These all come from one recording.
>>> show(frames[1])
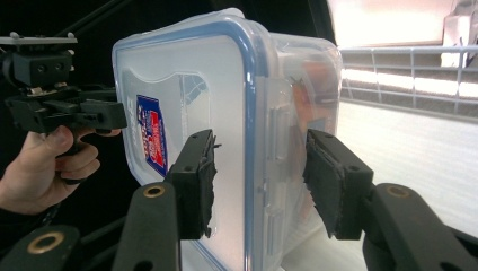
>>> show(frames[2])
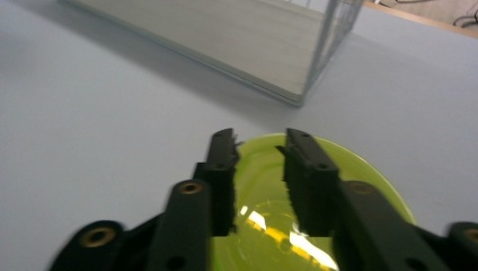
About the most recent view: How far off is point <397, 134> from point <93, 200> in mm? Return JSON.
{"value_mm": 267}
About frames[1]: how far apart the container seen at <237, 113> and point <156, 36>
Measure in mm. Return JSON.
{"value_mm": 115}
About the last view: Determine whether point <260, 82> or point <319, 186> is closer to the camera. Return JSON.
{"value": "point <319, 186>"}
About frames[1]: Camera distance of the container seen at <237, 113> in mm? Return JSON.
{"value_mm": 102}
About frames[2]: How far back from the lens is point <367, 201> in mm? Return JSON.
{"value_mm": 64}
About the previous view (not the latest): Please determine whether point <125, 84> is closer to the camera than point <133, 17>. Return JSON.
{"value": true}
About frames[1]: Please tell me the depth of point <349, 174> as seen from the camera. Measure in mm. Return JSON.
{"value_mm": 73}
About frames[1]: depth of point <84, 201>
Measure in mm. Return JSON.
{"value_mm": 1160}
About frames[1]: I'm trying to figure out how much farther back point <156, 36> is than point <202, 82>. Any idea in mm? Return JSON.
{"value_mm": 44}
